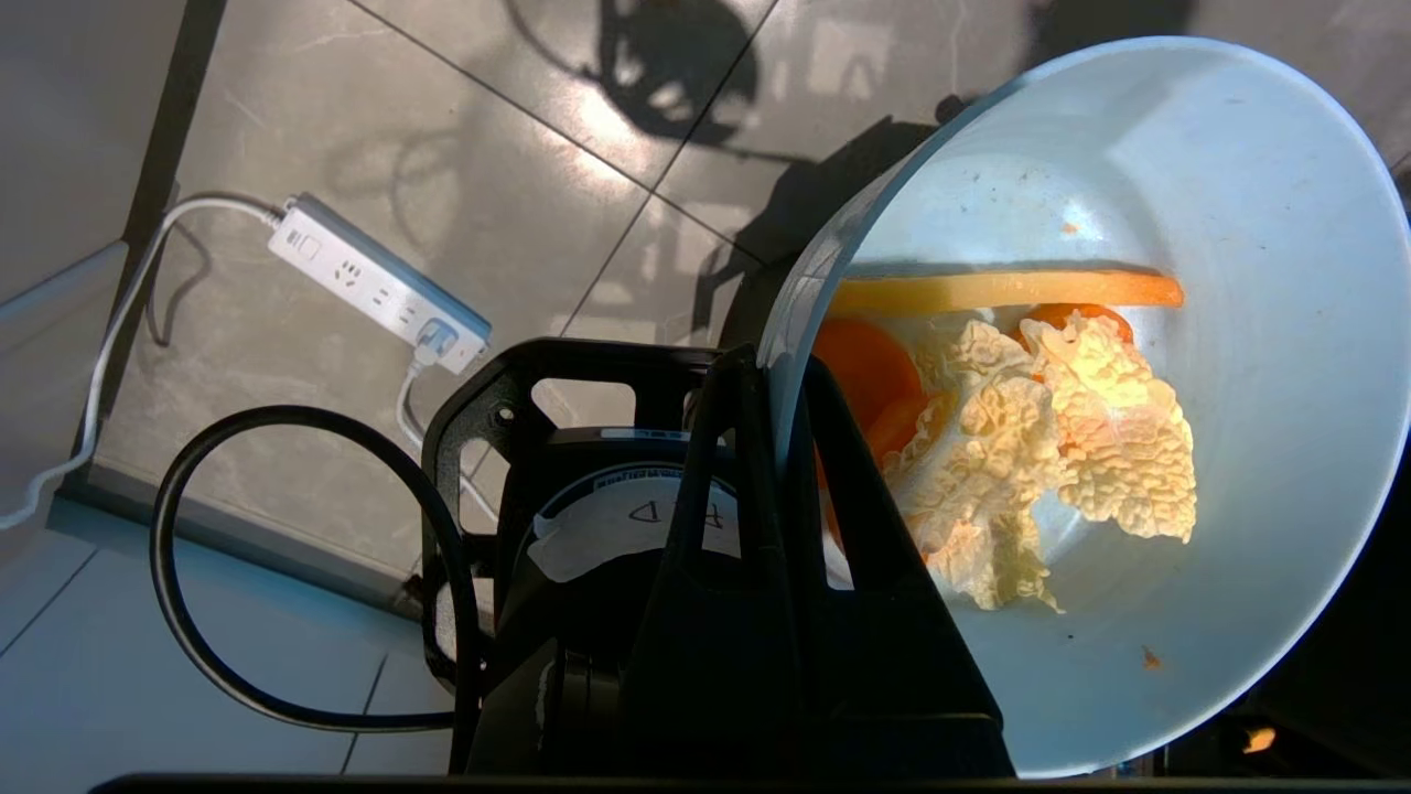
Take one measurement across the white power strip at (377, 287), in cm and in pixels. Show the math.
Actual span ~ 6.3 cm
Edge pixels: (361, 311), (398, 258)
Apparent span = sqrt((398 - 361)**2 + (311 - 258)**2) = 65 px
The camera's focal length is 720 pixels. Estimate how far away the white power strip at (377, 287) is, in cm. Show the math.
Distance from the camera = focal length * actual span / apparent span = 720 * 6.3 / 65 = 69.8 cm
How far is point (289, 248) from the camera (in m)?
0.651
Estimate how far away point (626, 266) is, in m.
0.709
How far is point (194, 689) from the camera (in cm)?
72.1
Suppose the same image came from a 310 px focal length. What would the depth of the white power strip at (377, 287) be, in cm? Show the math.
Distance from the camera = focal length * actual span / apparent span = 310 * 6.3 / 65 = 30.0 cm
